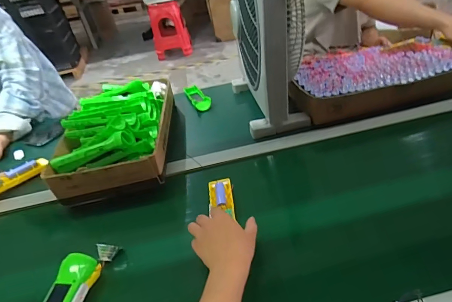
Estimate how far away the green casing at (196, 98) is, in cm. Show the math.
Edge pixels: (189, 86), (208, 110)
Real span: about 9.1 cm
Apparent span = sqrt((208 - 189)^2 + (110 - 86)^2) = 31 px
Focal length: about 330 px
Depth = focal length * real span / apparent span = 330 * 9.1 / 31 = 96.9 cm
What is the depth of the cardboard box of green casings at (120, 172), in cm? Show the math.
Edge pixels: (42, 179), (174, 100)
Real span: about 36.2 cm
Apparent span = sqrt((174 - 42)^2 + (179 - 100)^2) = 154 px
Depth = focal length * real span / apparent span = 330 * 36.2 / 154 = 77.6 cm
